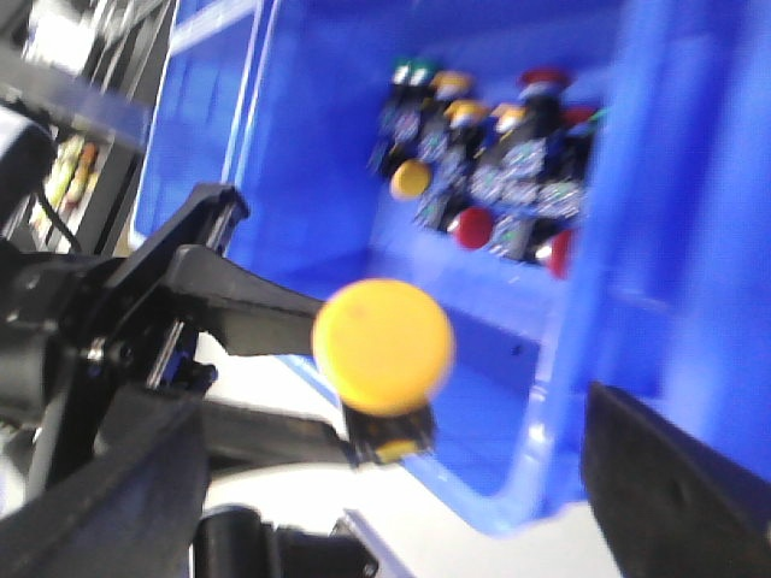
- Where does the yellow button at (383, 342) sit relative to the end effector, in its frame, along all three axes?
- left by 0.002 meters, then up by 0.003 meters, then forward by 0.035 meters
